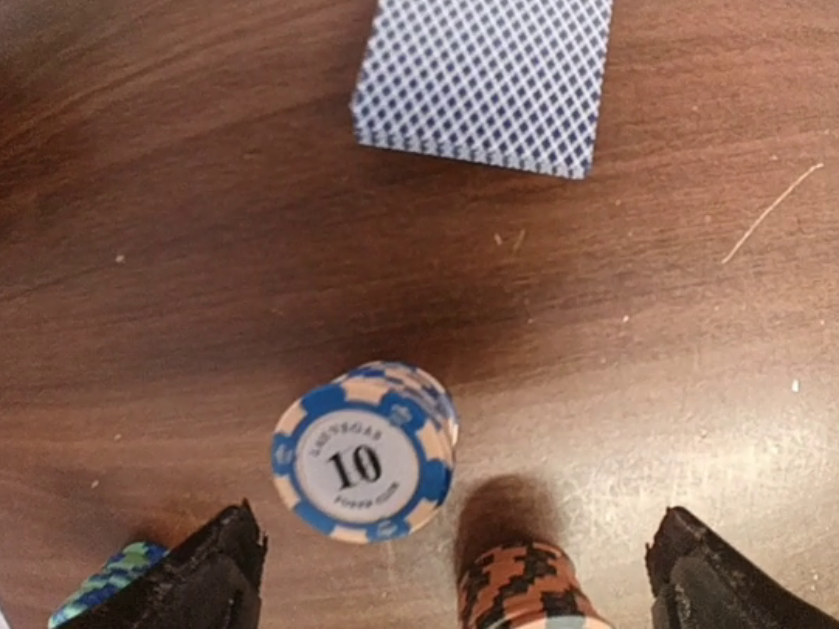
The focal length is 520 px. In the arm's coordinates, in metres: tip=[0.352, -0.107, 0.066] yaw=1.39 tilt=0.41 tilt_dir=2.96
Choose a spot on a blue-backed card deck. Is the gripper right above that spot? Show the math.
Blue-backed card deck: at (483, 70)
Where the gripper would land: (454, 503)
Error right in the image ≈ 0.007 m
Error up in the image ≈ 0.105 m
Image right, in the arm's axes = (cos(yaw), sin(yaw)) = (cos(1.39), sin(1.39)) = (0.180, 0.984)
Image up, in the arm's axes = (-sin(yaw), cos(yaw)) = (-0.984, 0.180)
Move = error right × image right + error up × image up = 0.007 × (0.180, 0.984) + 0.105 × (-0.984, 0.180) = (-0.102, 0.026) m
New position = tip + move = (0.352, -0.107) + (-0.102, 0.026) = (0.250, -0.081) m
Distance to move = √((-0.102)² + 0.026²) = 0.105 m
Lined up (within 0.02 m)? 0.105 ≥ 0.02, so no
